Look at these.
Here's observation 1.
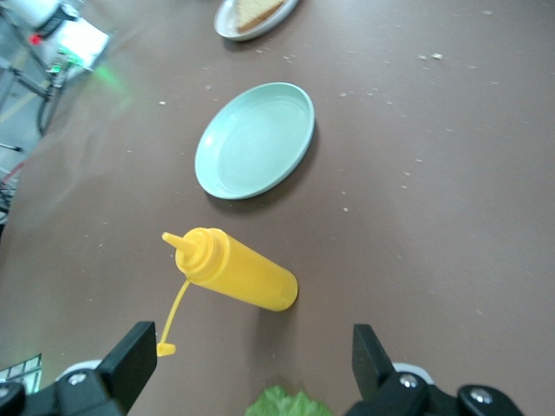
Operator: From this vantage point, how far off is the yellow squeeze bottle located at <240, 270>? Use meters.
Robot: 0.275
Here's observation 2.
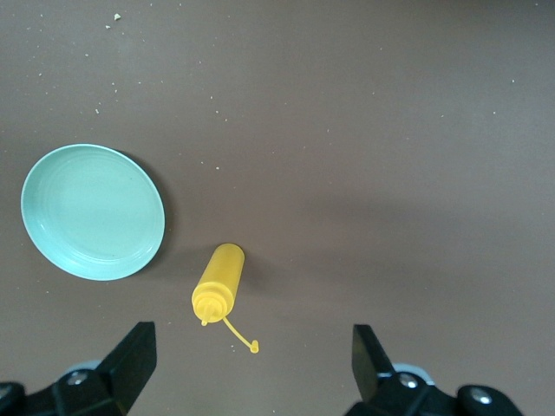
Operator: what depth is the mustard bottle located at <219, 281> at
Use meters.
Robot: 0.383
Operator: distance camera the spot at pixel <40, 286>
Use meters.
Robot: 0.520
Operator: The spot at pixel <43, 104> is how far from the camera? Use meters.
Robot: 0.450
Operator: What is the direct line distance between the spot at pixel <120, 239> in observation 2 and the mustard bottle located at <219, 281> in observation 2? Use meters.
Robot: 0.206
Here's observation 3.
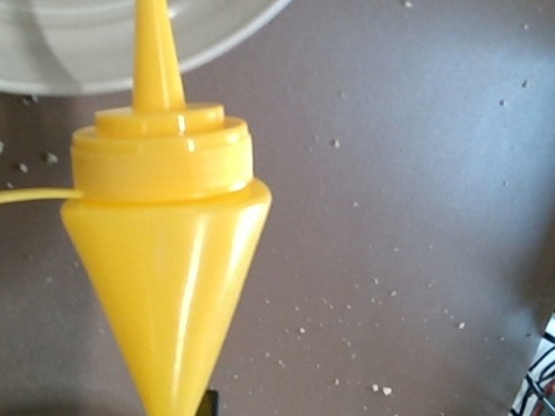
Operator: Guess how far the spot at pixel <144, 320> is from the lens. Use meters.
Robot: 0.116
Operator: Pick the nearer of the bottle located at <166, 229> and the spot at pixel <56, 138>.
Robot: bottle located at <166, 229>
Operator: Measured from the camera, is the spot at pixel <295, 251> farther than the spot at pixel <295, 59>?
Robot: Yes.
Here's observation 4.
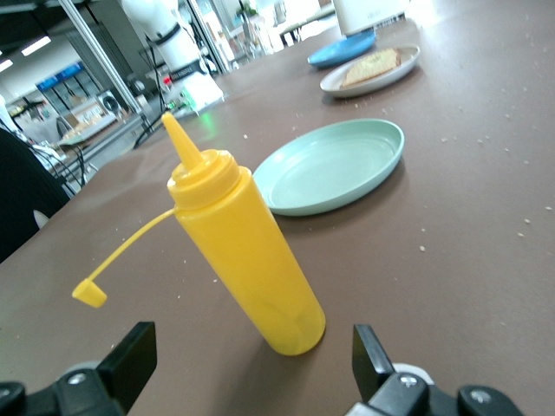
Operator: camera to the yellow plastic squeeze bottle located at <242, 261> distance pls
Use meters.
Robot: 0.184
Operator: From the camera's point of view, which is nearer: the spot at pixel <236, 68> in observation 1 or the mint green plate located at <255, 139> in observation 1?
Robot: mint green plate located at <255, 139> in observation 1
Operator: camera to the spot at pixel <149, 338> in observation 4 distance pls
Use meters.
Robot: 0.142
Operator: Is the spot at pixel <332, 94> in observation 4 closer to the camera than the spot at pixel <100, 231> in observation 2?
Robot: No.
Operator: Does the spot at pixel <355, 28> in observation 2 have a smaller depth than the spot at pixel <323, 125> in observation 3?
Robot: No.
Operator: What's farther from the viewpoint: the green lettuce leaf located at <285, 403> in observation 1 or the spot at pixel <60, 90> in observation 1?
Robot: spot at pixel <60, 90> in observation 1
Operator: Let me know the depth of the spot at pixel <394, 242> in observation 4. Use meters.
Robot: 0.287
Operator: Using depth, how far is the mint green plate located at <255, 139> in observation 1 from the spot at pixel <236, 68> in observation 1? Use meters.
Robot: 0.207
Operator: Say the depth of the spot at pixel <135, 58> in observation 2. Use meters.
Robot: 0.436
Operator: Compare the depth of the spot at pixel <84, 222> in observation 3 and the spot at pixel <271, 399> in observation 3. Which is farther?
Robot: spot at pixel <271, 399> in observation 3
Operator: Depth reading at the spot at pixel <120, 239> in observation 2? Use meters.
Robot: 0.496
